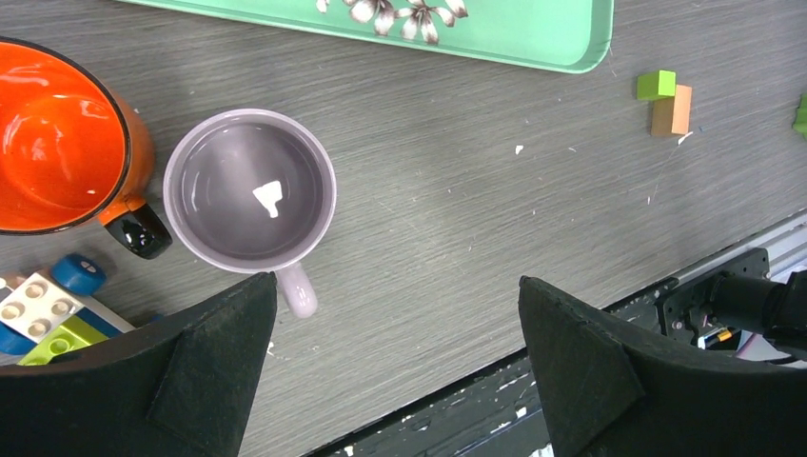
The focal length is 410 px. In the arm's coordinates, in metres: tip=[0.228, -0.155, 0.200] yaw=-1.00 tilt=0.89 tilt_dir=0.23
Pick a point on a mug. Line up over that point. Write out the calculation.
Mug: pixel (250, 178)
Going straight down, the gripper lands at: (309, 243)
Gap right in the picture ≈ -0.042 m
Gap up in the picture ≈ 0.049 m
Picture right, in the arm's axes = (cos(yaw), sin(yaw)) = (cos(-1.00), sin(-1.00)) = (0.540, -0.841)
Picture up, in the arm's axes = (-sin(yaw), cos(yaw)) = (0.841, 0.540)
Move = gap right * picture right + gap up * picture up = -0.042 * (0.540, -0.841) + 0.049 * (0.841, 0.540) = (0.019, 0.062) m
Target = tip + move = (0.228, -0.155) + (0.019, 0.062) = (0.247, -0.093) m
Distance to move = sqrt(0.019^2 + 0.062^2) = 0.065 m
Lined up before moving (within 0.02 m)? 0.065 >= 0.02, so no
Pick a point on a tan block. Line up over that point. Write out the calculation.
Tan block: pixel (671, 109)
Going straight down, the gripper lands at: (309, 243)
Gap right in the picture ≈ 0.371 m
Gap up in the picture ≈ 0.131 m
Picture right, in the arm's axes = (cos(yaw), sin(yaw)) = (cos(-1.00), sin(-1.00)) = (0.540, -0.841)
Picture up, in the arm's axes = (-sin(yaw), cos(yaw)) = (0.841, 0.540)
Move = gap right * picture right + gap up * picture up = 0.371 * (0.540, -0.841) + 0.131 * (0.841, 0.540) = (0.311, -0.241) m
Target = tip + move = (0.228, -0.155) + (0.311, -0.241) = (0.539, -0.396) m
Distance to move = sqrt(0.311^2 + (-0.241)^2) = 0.393 m
Lined up before moving (within 0.02 m)? 0.393 >= 0.02, so no
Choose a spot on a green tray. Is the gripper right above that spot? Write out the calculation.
Green tray: pixel (539, 33)
Going straight down, the gripper lands at: (309, 243)
Gap right in the picture ≈ 0.210 m
Gap up in the picture ≈ 0.188 m
Picture right, in the arm's axes = (cos(yaw), sin(yaw)) = (cos(-1.00), sin(-1.00)) = (0.540, -0.841)
Picture up, in the arm's axes = (-sin(yaw), cos(yaw)) = (0.841, 0.540)
Move = gap right * picture right + gap up * picture up = 0.210 * (0.540, -0.841) + 0.188 * (0.841, 0.540) = (0.272, -0.075) m
Target = tip + move = (0.228, -0.155) + (0.272, -0.075) = (0.500, -0.230) m
Distance to move = sqrt(0.272^2 + (-0.075)^2) = 0.282 m
Lined up (within 0.02 m)? 0.282 >= 0.02, so no
